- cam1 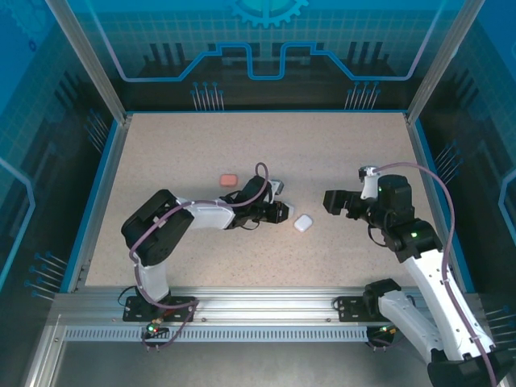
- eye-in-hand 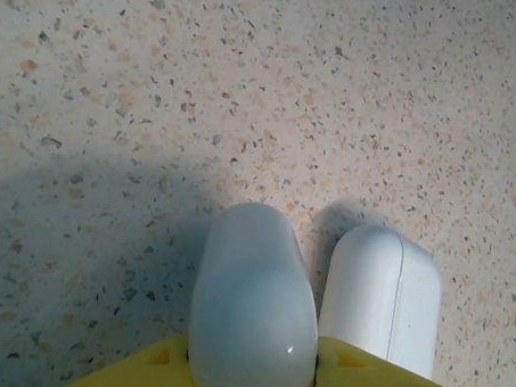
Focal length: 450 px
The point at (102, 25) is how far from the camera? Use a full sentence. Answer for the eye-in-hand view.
The z-distance from the camera to the point at (102, 25) is 11.9 centimeters.

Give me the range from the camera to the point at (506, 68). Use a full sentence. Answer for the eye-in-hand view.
Measured from the camera, the point at (506, 68) is 24.2 centimeters away.

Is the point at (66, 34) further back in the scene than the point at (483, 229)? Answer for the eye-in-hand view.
no

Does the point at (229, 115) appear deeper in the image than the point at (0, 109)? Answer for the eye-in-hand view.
yes

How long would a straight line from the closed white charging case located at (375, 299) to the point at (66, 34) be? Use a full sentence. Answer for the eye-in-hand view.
The distance of the closed white charging case located at (375, 299) from the point at (66, 34) is about 11.2 centimeters.

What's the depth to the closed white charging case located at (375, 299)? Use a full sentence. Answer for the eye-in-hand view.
The estimated depth of the closed white charging case located at (375, 299) from the camera is 13.1 centimeters.

